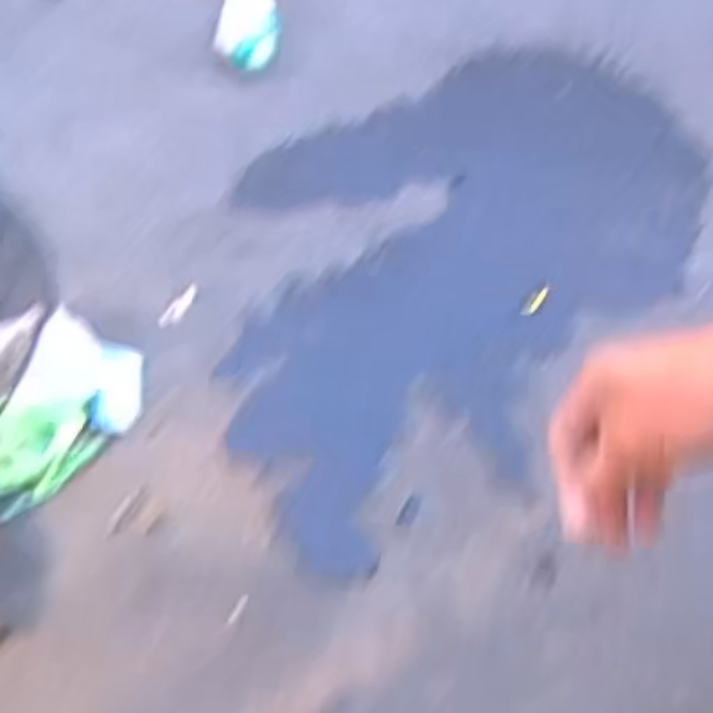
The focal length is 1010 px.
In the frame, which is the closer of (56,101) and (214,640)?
(214,640)

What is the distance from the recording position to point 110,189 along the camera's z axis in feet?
4.551

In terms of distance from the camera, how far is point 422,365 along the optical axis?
1.256 meters

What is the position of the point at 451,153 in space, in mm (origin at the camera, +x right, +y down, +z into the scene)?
(133, -284, 1394)

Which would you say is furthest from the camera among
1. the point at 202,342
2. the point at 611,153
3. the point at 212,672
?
the point at 611,153

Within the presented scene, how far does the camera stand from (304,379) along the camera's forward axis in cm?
124.0

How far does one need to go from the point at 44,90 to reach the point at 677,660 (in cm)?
114.9

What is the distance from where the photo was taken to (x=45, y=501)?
3.770 feet

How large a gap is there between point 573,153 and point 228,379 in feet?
1.934

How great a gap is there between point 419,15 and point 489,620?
121.9 centimetres

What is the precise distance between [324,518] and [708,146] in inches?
30.71

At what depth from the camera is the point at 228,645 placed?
3.651ft

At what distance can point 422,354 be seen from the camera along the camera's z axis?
1256 millimetres

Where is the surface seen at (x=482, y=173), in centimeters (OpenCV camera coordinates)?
(17.4, -25.4, 138.1)

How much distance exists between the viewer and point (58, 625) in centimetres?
110.6

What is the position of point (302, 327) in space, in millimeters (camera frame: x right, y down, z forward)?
(-67, -37, 1258)

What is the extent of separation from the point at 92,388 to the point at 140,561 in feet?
0.672

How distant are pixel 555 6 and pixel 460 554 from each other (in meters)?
1.253

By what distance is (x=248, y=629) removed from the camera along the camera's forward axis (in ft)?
3.678

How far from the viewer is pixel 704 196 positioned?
1.390 meters

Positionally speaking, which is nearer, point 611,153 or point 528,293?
point 528,293

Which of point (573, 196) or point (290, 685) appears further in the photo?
point (573, 196)

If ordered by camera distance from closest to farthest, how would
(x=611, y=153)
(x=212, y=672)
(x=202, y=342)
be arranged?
(x=212, y=672) < (x=202, y=342) < (x=611, y=153)
